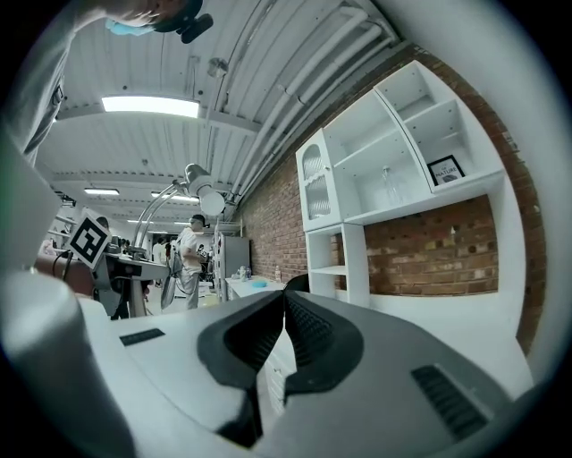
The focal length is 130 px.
[INFO] closer: the spot at column 315, row 220 or the spot at column 197, row 153: spot at column 315, row 220
[INFO] the spot at column 257, row 258 or the spot at column 277, row 271 in front: spot at column 277, row 271
[INFO] Euclidean distance the spot at column 317, row 167 to the spot at column 277, row 271 (cm): 133
[INFO] nearer the camera, the spot at column 185, row 159 or the spot at column 317, row 167: spot at column 317, row 167
[INFO] the spot at column 222, row 142 camera distance (cm): 188
